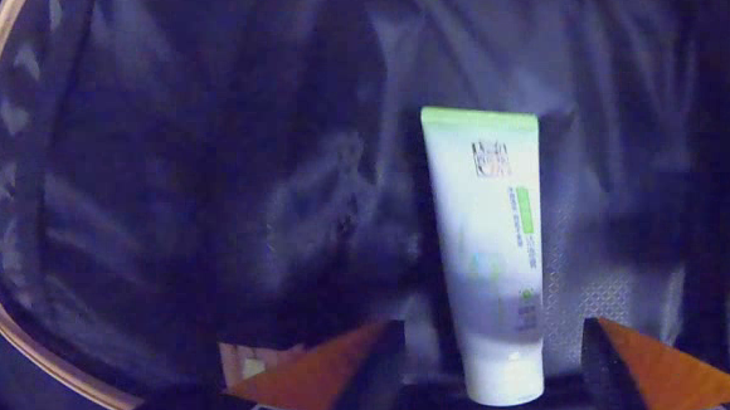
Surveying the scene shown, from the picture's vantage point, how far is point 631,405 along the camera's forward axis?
0.076 metres

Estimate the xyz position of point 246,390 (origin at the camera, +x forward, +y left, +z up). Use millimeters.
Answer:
(98, 37, -58)

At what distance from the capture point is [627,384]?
8.4cm

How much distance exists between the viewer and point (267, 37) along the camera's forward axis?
5.42 inches

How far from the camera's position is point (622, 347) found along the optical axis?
102mm

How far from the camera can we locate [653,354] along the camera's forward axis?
93 millimetres

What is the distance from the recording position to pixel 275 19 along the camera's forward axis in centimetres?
13.6

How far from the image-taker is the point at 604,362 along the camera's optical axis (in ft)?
0.336

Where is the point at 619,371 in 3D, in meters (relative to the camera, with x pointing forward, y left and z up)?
(0.092, -0.068, -0.060)

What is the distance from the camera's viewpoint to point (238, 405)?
85 millimetres

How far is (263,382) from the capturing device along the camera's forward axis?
0.103 m

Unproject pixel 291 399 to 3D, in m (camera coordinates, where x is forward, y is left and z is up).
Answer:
(0.095, 0.024, -0.058)
